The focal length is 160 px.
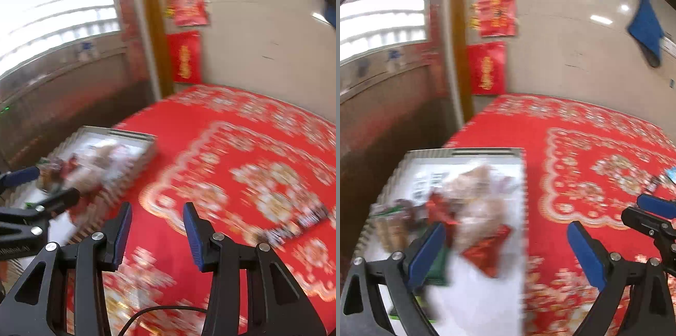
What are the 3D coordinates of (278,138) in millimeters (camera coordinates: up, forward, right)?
(68, 299, 258)

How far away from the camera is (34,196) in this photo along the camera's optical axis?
25.2 cm

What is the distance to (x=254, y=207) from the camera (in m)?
0.198

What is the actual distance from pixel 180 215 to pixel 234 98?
45.4 cm

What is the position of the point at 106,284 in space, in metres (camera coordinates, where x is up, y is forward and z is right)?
(-0.140, 0.142, -0.070)

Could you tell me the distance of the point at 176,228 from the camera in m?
0.193

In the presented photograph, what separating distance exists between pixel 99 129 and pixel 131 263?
304mm

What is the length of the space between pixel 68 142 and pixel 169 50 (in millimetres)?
637

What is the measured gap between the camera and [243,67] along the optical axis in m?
0.485

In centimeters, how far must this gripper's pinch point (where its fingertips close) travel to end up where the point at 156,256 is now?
7.9

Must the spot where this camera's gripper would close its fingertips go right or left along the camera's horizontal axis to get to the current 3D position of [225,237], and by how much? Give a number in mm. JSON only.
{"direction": "right", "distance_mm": 40}

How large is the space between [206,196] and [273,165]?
0.148 meters

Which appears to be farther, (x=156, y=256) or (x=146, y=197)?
(x=146, y=197)

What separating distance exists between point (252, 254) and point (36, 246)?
131 mm

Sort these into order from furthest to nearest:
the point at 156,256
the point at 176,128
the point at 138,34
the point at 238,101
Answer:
the point at 138,34 > the point at 238,101 > the point at 176,128 > the point at 156,256

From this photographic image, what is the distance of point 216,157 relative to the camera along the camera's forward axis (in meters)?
0.278

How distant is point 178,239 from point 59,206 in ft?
0.456

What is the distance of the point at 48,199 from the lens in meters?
0.102

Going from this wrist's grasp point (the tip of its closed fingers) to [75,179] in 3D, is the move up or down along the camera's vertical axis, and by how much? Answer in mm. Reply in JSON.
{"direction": "up", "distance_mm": 21}

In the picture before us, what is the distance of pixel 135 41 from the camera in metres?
0.526

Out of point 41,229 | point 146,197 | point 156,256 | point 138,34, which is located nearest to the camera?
point 41,229

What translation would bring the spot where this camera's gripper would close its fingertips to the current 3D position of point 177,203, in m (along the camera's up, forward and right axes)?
(-0.013, 0.091, 0.022)

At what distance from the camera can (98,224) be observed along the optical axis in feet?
0.651

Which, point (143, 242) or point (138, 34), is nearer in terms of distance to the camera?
point (143, 242)

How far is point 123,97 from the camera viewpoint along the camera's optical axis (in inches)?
24.40

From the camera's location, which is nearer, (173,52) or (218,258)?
(218,258)

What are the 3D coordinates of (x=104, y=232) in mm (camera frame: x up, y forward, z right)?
(-37, 82, -36)
